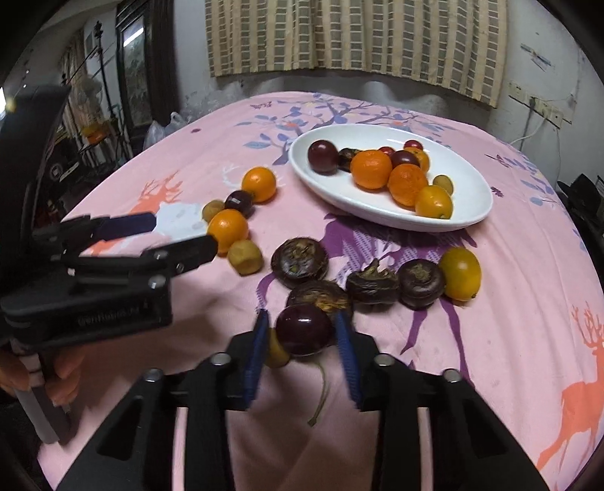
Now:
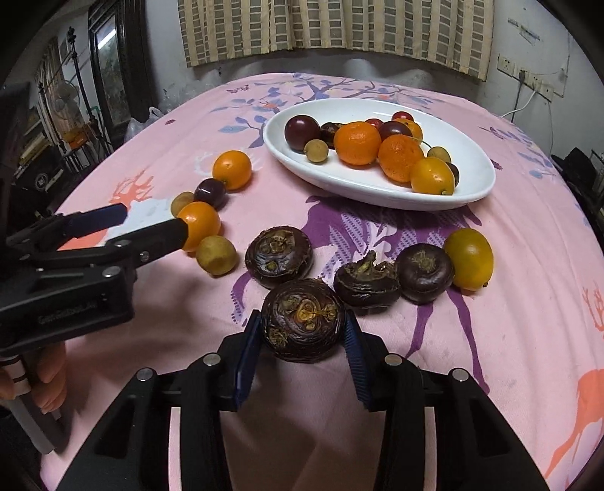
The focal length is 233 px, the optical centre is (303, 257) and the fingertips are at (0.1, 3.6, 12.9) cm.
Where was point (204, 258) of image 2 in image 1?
[236, 258]
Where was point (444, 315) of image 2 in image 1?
[436, 319]
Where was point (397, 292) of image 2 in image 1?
[397, 295]
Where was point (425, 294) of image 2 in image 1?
[419, 299]
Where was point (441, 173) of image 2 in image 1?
[441, 199]
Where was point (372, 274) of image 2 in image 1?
[377, 275]
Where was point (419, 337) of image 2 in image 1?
[414, 335]
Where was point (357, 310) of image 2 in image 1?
[363, 307]
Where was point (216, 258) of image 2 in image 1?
[246, 258]
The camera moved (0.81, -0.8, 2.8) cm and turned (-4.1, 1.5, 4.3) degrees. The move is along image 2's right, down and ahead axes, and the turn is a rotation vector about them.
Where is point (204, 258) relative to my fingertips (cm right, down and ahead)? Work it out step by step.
Same point in image 1: (236, 258)
Lens distortion: too large to triangulate
Depth by eye ~ 13.8 cm
Right of the camera ~ -6.2 cm
Down from the camera ~ 0.1 cm
From the fingertips = (right, down, depth) - fingertips = (-6.2, 0.1, 13.8) - (0.1, 3.6, 12.9) = (-6.3, -3.5, 0.9) cm
Between the fingers? no
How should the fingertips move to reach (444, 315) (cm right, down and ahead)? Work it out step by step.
Same point in image 1: (436, 319)
Lens distortion: noticeable, but triangulation still works here
Corrected for the turn = (436, 319) rotated by (4.1, -1.5, -4.3) degrees = (430, 291)
Disparity in y = 291 - 315 = -24 px
Pixels from centre = 291 - 257 = 34 px
Depth = (focal length * move down - pixels from centre * move ahead) / disparity = (233 * (-0.8) - 34 * 2.8) / (-24) = (-186.4 - 95.2) / (-24) = -281.6 / (-24) = 11.7 cm
Right of the camera ~ 8.4 cm
Down from the camera ~ 3.4 cm
From the fingertips = (right, down, depth) - fingertips = (8.4, 3.4, 11.7) - (0.1, 3.6, 12.9) = (8.3, -0.2, -1.2) cm
Between the fingers? no
